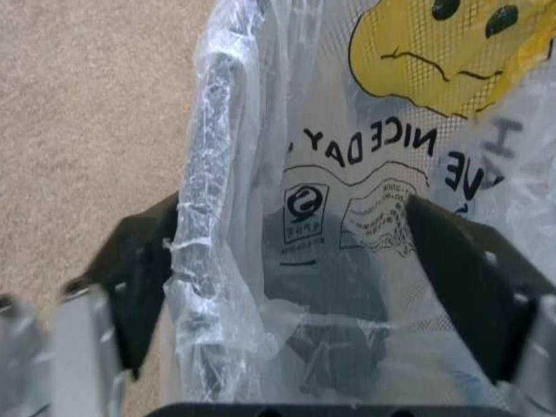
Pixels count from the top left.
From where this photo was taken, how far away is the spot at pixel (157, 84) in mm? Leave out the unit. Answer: 386
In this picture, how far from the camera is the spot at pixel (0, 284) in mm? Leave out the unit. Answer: 289
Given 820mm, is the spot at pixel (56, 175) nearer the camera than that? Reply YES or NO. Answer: YES
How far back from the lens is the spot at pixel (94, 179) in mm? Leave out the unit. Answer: 335
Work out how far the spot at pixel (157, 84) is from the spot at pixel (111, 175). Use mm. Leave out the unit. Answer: 108
